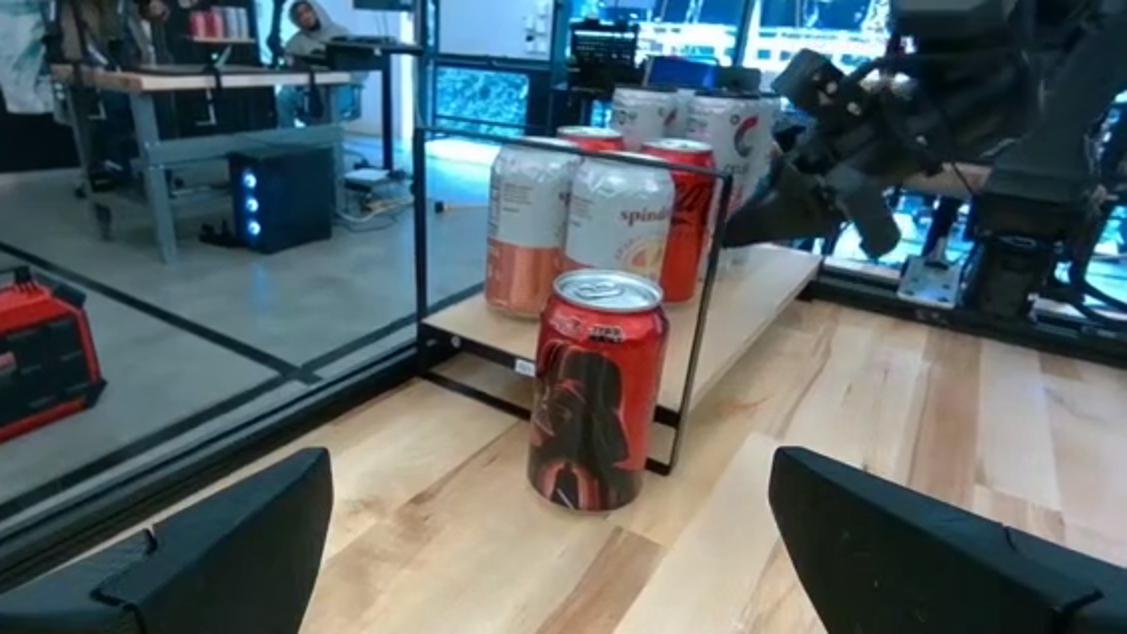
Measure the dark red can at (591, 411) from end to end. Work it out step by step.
Actual span ≈ 12.6 cm
Opposite edges: (578, 508), (612, 271)
Span in pixels = √((612 - 578)² + (508 - 271)²) = 239 px
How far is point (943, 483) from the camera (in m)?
0.389
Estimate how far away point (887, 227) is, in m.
0.382
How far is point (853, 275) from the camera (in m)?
0.697
